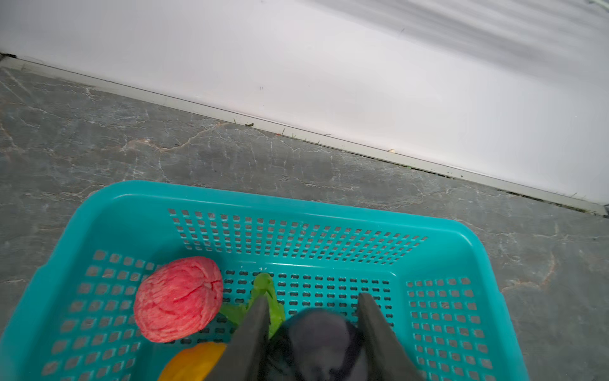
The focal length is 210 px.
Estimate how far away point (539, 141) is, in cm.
35.3
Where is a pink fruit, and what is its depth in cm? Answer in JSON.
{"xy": [178, 298], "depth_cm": 17.7}
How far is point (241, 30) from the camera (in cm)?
25.7
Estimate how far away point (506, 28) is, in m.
0.231
